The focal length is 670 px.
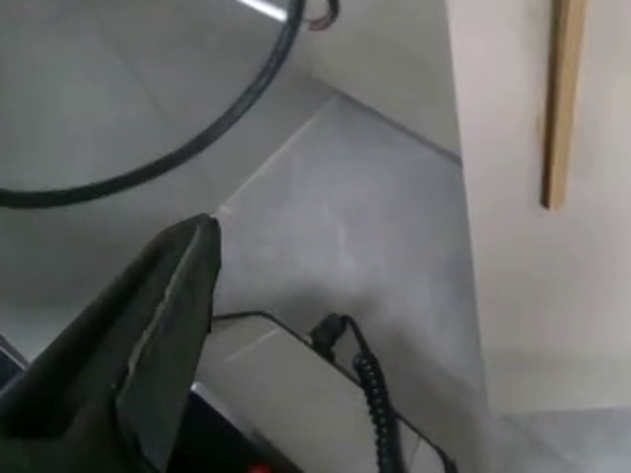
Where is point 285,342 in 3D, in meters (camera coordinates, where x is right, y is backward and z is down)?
(-0.026, -0.663, 0.104)

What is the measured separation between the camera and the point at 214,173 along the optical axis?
103.3 cm

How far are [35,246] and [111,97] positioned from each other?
0.213m

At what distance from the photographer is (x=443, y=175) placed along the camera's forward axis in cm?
97.3

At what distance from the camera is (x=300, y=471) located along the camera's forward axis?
59.0 cm

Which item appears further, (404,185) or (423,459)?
(404,185)

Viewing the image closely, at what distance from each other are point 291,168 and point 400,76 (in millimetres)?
256

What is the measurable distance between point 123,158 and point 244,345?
0.363m

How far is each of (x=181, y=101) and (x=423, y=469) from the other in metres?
0.580

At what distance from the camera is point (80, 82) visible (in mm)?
819

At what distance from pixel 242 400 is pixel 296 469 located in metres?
0.086

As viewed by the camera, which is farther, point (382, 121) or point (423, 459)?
point (382, 121)

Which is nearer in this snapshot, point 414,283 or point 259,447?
point 259,447

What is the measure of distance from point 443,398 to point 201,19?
1.848 feet

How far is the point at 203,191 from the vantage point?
3.407 feet

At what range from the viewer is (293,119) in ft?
3.528

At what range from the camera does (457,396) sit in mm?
834

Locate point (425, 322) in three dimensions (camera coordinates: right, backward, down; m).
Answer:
(0.147, -0.887, 0.116)

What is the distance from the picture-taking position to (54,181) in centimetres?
86.9

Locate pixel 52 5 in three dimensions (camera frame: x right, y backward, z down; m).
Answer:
(-0.262, -0.744, -0.235)

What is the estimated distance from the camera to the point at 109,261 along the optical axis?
3.247ft
